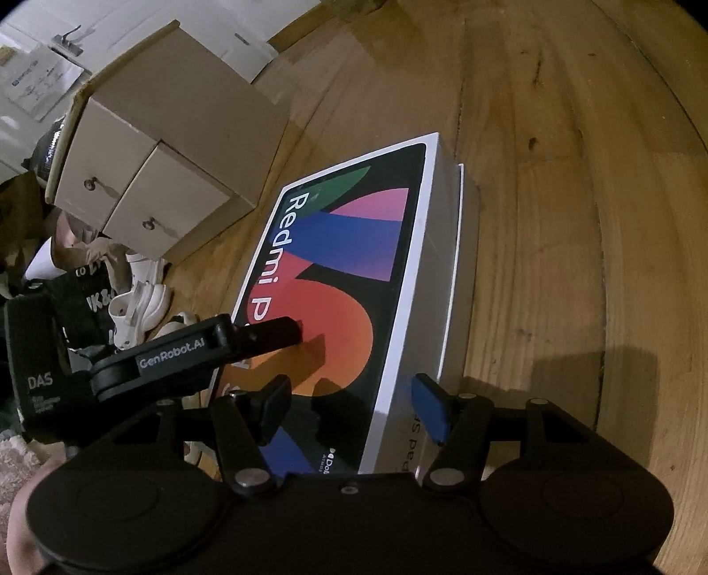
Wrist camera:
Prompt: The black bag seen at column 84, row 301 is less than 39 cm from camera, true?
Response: nope

